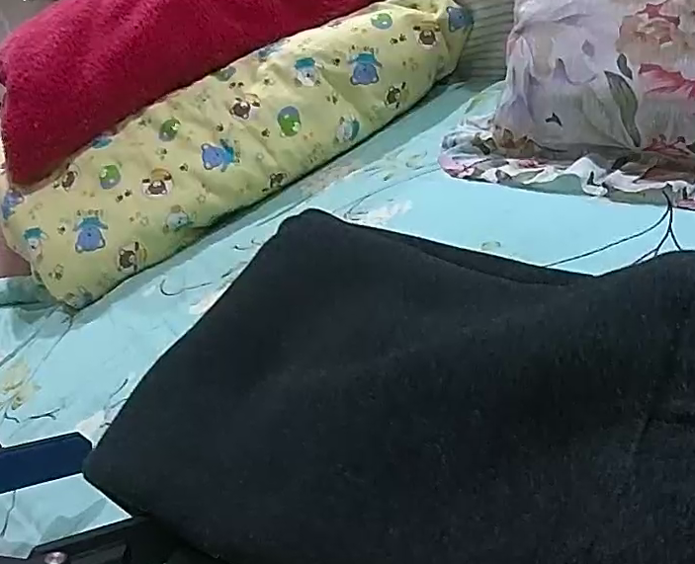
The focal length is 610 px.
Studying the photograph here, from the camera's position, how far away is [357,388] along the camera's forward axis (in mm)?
190

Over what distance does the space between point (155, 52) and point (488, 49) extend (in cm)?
33.2

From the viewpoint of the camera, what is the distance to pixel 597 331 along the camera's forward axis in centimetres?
14.9

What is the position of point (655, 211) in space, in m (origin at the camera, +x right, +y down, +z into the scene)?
(0.177, -0.049, 0.328)

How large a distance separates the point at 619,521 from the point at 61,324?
0.513 m

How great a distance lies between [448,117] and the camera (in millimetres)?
579

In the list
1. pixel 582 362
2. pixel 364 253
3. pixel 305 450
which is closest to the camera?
pixel 582 362

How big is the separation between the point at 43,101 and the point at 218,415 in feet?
1.513

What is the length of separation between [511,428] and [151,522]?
0.125m

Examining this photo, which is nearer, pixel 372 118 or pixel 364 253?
pixel 364 253

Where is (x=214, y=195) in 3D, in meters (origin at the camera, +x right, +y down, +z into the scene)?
(-0.125, -0.084, 0.560)

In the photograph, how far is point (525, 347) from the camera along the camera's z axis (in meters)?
0.160

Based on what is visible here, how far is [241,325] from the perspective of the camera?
0.827 ft

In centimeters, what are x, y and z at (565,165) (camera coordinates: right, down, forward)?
(14.9, -8.8, 41.0)

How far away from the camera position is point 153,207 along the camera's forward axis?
540 millimetres

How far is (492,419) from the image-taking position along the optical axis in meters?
0.155

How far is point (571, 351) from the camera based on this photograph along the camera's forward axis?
0.151 meters

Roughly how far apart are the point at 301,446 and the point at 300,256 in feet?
0.335

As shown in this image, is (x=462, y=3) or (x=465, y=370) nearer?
(x=465, y=370)

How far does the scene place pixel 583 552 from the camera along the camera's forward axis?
0.376ft

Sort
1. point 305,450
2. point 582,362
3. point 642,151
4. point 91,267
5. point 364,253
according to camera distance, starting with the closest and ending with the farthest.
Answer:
point 582,362, point 305,450, point 364,253, point 642,151, point 91,267

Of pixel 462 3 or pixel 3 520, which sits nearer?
pixel 3 520

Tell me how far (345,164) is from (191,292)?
0.702 feet
